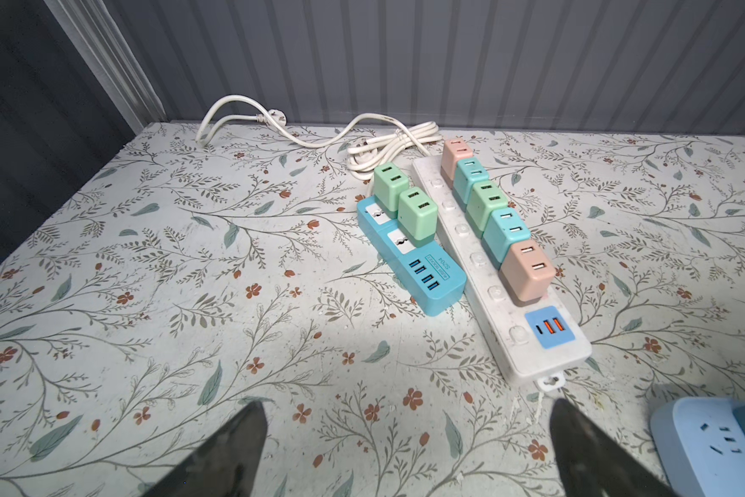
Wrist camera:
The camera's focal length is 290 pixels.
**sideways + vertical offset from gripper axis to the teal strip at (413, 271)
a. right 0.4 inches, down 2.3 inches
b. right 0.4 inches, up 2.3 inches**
a.

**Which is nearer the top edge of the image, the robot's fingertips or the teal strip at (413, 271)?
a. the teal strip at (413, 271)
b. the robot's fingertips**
a.

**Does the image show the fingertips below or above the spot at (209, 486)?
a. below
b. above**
b.

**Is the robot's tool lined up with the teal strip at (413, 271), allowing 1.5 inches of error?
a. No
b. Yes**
a.

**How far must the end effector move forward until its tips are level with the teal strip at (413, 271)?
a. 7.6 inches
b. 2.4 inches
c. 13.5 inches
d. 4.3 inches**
a.

